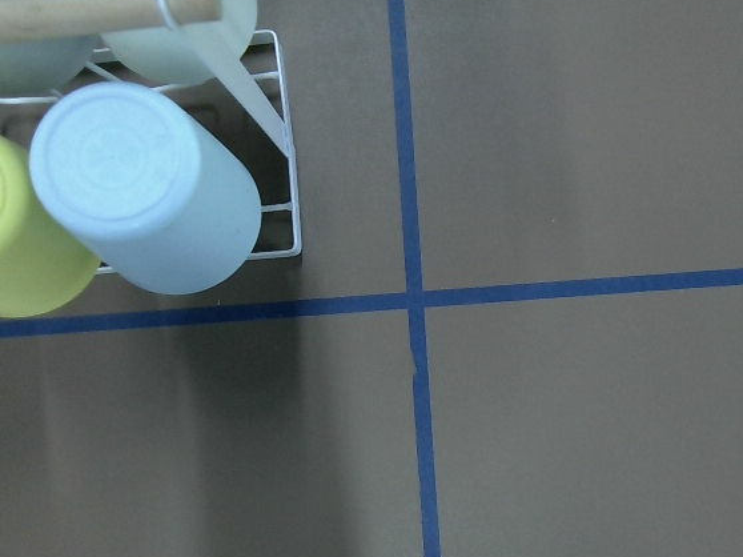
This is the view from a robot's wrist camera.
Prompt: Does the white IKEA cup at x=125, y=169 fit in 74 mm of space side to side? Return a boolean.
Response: true

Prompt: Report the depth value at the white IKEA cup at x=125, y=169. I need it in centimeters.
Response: roughly 21.0 cm

